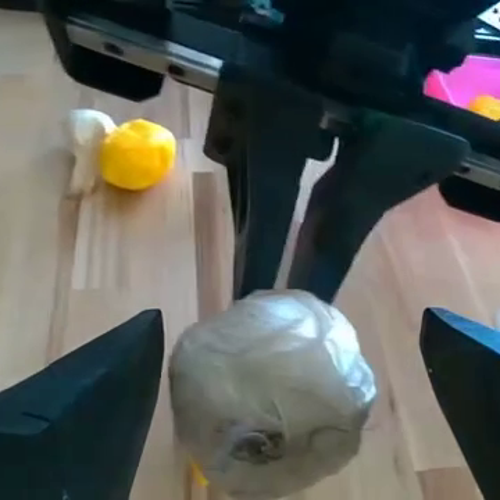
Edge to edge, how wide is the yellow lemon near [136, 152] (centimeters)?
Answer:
5.6 cm.
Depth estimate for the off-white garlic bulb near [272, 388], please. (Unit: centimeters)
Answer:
8.6 cm.
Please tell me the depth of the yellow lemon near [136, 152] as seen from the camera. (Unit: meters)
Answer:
0.339 m.
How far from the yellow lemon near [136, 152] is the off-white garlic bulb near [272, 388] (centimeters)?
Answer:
28.8 cm.
